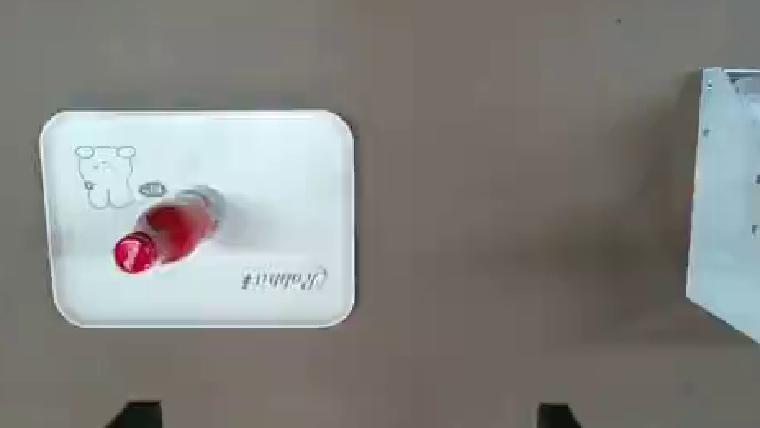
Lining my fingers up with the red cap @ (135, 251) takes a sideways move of 18 cm left.
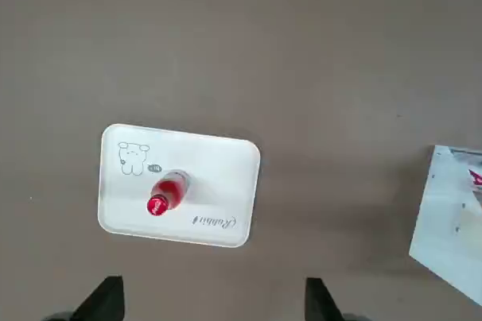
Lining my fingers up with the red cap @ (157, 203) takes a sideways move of 10 cm left.
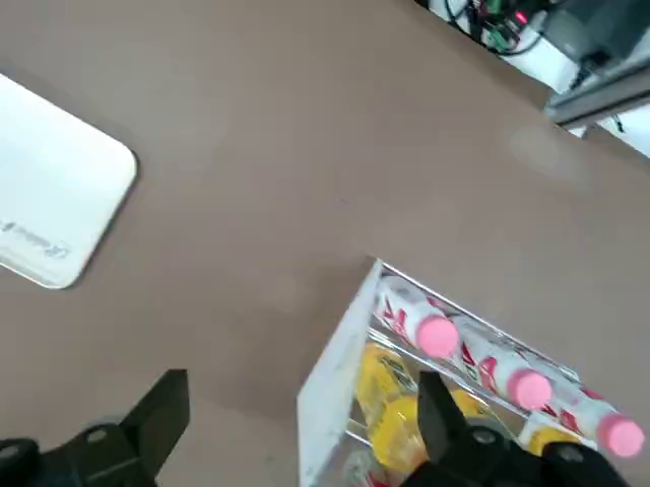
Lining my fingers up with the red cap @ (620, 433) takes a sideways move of 31 cm right.
